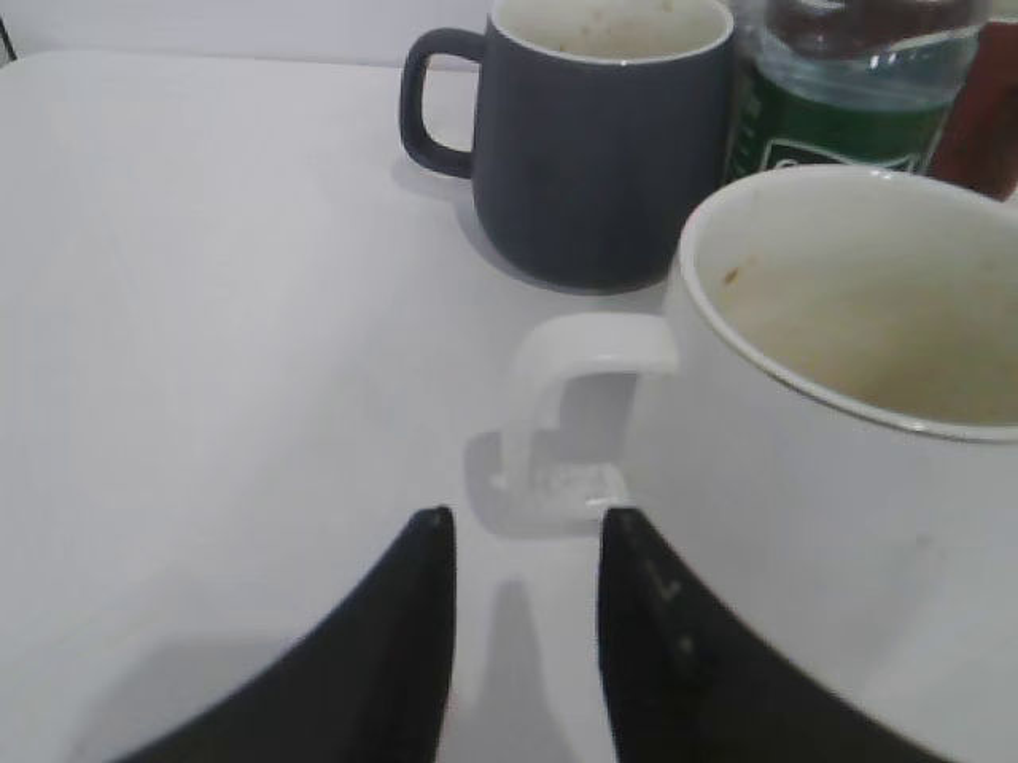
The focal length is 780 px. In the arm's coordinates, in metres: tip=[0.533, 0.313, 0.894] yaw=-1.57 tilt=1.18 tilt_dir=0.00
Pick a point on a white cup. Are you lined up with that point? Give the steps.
White cup: at (843, 460)
Spot straight below the gripper: (511, 736)
Gap right in the image: about 0.051 m
Gap up in the image: about 0.016 m
Image right, in the arm's axes = (cos(yaw), sin(yaw)) = (cos(-1.57), sin(-1.57)) = (0.001, -1.000)
Image up, in the arm's axes = (-sin(yaw), cos(yaw)) = (1.000, 0.001)
Move = gap right * image right + gap up * image up = 0.051 * (0.001, -1.000) + 0.016 * (1.000, 0.001) = (0.016, -0.051) m
Goal = tip + move = (0.533, 0.313) + (0.016, -0.051) = (0.549, 0.262) m
Distance to move = sqrt(0.016^2 + (-0.051)^2) = 0.053 m
Lined up (within 0.02 m)? 0.053 >= 0.02, so no
